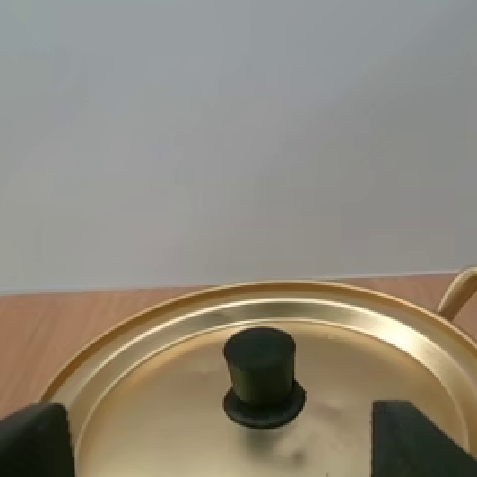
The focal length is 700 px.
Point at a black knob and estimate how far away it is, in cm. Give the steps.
Pixel: (260, 373)
Opposite edges: (264, 327), (264, 429)
Size in the image = 429 − 327 = 102 px
Physical size ≈ 3.3 cm
Distance = focal length × physical size ÷ size in the image = 700 × 3.3 ÷ 102 = 22.6 cm
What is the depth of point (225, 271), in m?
0.442
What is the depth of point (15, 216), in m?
0.417
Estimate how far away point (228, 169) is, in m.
0.408
